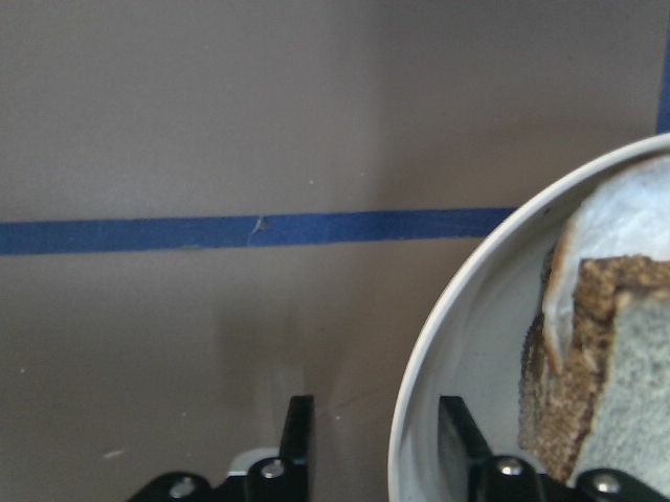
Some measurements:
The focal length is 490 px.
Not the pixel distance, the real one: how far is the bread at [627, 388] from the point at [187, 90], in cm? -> 15 cm
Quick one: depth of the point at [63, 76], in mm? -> 135 mm
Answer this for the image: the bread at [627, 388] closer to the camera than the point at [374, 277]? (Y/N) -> Y
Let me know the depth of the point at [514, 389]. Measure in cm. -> 17 cm
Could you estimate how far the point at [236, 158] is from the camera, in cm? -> 15 cm
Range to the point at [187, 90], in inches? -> 6 in
